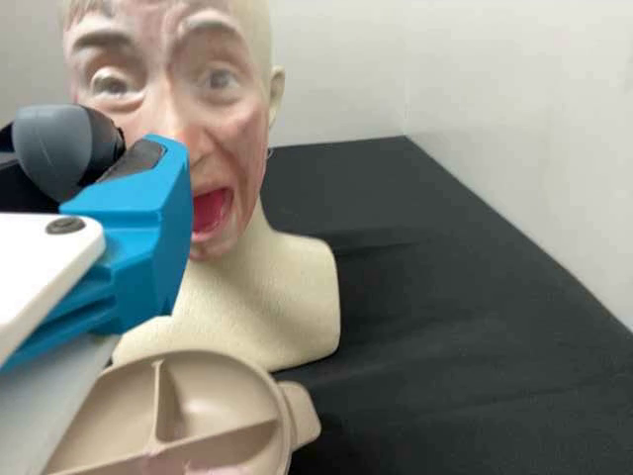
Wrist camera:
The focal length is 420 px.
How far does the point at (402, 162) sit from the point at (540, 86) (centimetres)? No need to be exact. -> 33
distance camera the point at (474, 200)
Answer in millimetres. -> 635
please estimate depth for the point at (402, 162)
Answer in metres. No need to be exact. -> 0.80
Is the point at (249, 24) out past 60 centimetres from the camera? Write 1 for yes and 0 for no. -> 0
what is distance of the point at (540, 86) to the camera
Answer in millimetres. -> 494
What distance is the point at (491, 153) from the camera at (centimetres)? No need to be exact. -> 61
